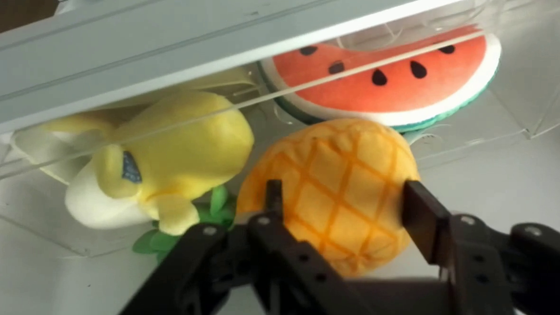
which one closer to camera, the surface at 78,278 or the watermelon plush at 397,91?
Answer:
watermelon plush at 397,91
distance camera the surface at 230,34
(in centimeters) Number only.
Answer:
15.0
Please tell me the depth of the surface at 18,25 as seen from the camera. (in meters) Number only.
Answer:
1.056
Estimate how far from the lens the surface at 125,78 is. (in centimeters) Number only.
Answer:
14.6
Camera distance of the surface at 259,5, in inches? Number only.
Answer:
6.2
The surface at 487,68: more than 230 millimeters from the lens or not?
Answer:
no
